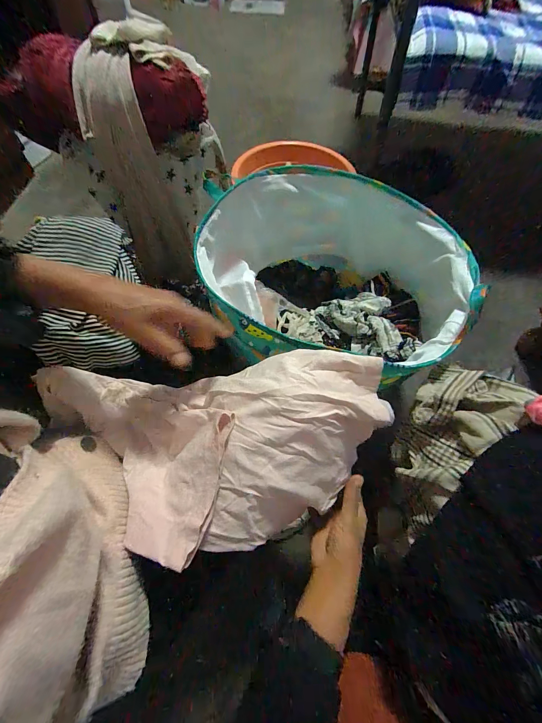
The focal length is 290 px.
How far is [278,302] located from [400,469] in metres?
0.503

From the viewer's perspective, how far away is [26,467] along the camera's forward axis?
26.2cm

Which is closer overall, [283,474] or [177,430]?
[283,474]

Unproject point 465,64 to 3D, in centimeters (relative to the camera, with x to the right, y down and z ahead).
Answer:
(48.3, -73.8, 73.0)

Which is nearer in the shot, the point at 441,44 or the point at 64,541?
the point at 64,541

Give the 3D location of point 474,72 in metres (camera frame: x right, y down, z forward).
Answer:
(0.518, -0.735, 0.745)

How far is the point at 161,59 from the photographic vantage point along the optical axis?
461mm

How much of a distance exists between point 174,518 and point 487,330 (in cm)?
114.3

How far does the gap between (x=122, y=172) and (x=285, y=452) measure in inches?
24.89

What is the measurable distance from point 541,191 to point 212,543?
1411mm

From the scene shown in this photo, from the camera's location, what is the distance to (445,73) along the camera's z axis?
756mm

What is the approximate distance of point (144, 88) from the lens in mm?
493

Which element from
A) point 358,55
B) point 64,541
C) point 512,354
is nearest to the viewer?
point 64,541

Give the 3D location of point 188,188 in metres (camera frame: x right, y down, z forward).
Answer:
(-0.184, -0.387, 0.656)

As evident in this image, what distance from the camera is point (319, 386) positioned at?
13.27 inches

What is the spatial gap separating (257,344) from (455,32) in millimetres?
969

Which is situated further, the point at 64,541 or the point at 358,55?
the point at 358,55

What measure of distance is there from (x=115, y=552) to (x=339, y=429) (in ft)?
0.901

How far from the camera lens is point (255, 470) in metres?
0.327

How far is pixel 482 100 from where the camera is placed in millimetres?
814

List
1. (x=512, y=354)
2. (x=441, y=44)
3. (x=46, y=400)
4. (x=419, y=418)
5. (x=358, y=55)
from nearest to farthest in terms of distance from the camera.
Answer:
(x=46, y=400) < (x=419, y=418) < (x=441, y=44) < (x=512, y=354) < (x=358, y=55)

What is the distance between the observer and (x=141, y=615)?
1.043 ft

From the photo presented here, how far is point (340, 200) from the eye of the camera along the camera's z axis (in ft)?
2.291
